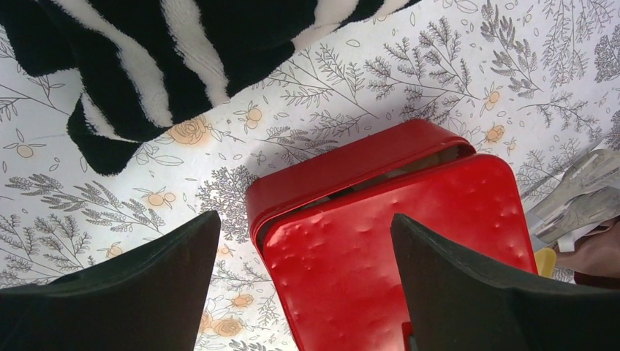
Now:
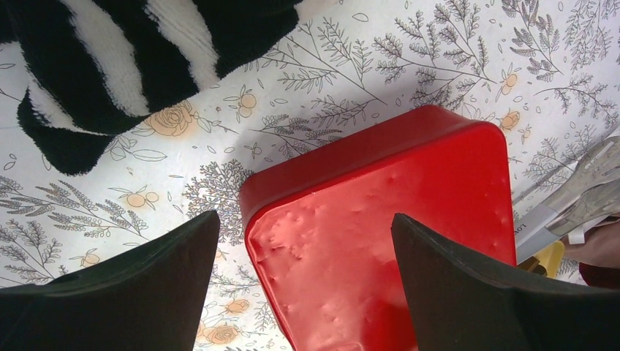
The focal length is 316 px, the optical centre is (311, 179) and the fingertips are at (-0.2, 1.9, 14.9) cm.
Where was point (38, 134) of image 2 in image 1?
[81, 141]
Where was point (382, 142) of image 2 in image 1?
[372, 152]
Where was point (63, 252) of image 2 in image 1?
[92, 244]
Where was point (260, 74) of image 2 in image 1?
[265, 91]
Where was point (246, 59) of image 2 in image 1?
[251, 82]
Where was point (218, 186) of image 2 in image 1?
[227, 188]
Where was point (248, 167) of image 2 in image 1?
[253, 173]
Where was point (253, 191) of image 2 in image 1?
[258, 195]
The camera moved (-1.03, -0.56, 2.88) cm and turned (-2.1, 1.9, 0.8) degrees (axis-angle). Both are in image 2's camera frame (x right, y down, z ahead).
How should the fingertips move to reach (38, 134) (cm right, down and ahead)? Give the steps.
Match in image 1: (81, 141)
Lens distortion: small
With the camera's turn undone = (81, 141) rotated by (2.1, -1.9, -0.8) degrees = (63, 131)
Shift in x = 63 - 38 = 25 px
Pixels from centre = 63 - 311 = -248 px
Depth = (focal length * move right - pixels from centre * move ahead) / shift = (316 * (-1.03) - (-248) * 2.88) / 25 = (-325.48 - (-714.24)) / 25 = 388.76 / 25 = 15.6 cm
Right of the camera: about -13.7 cm
Down from the camera: about -2.2 cm
Offset = (right, down, depth) - fingertips = (-13.7, -2.2, 15.6) - (-0.2, 1.9, 14.9) = (-13.5, -4.1, 0.7) cm
Between the fingers? no
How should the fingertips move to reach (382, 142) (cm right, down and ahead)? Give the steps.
Match in image 1: (372, 152)
Lens distortion: small
With the camera's turn undone = (372, 152) rotated by (2.1, -1.9, -0.8) degrees = (361, 140)
Shift in x = 361 - 382 = -21 px
Pixels from centre = 361 - 311 = 50 px
Depth = (focal length * move right - pixels from centre * move ahead) / shift = (316 * (-1.03) - 50 * 2.88) / (-21) = (-325.48 - 144) / (-21) = -469.48 / (-21) = 22.4 cm
Right of the camera = (x - centre x) * depth / focal length = (382 - 311) * 22.4 / 316 = 5.0 cm
Down from the camera = (y - centre y) * depth / focal length = (142 - 179) * 22.4 / 316 = -2.6 cm
Offset = (right, down, depth) - fingertips = (5.0, -2.6, 22.4) - (-0.2, 1.9, 14.9) = (5.2, -4.5, 7.5) cm
Between the fingers? no
